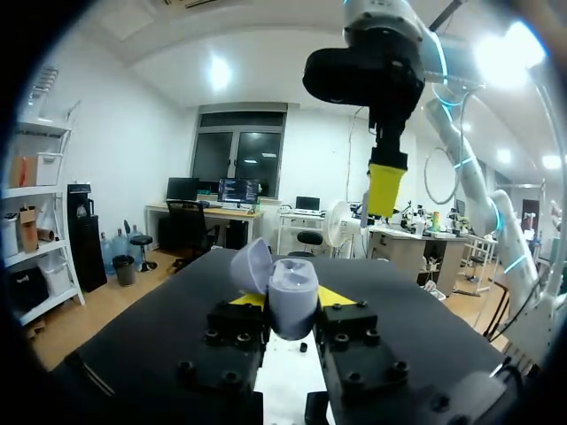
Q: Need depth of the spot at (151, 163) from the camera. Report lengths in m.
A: I'd say 2.081 metres.
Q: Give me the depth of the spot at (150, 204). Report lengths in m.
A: Approximately 2.154 metres.
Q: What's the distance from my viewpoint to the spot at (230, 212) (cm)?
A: 218.6 centimetres.
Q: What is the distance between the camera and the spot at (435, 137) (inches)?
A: Close to 95.2 inches.
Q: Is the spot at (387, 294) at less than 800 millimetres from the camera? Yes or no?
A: yes
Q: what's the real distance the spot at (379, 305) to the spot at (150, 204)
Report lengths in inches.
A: ~115.3 inches
